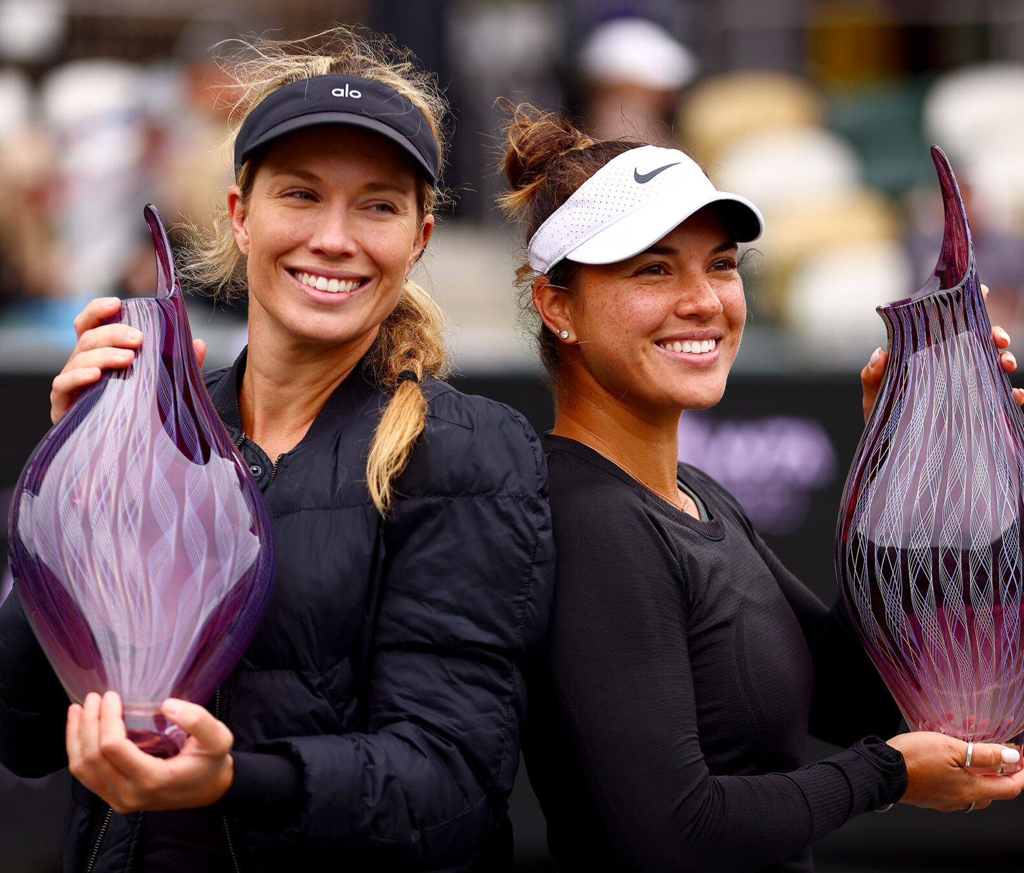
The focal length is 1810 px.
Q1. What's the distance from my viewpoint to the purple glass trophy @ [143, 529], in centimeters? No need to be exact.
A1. about 132 centimeters

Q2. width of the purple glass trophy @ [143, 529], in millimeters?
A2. about 191 millimeters

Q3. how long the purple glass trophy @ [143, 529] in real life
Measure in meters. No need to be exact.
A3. about 0.40 meters

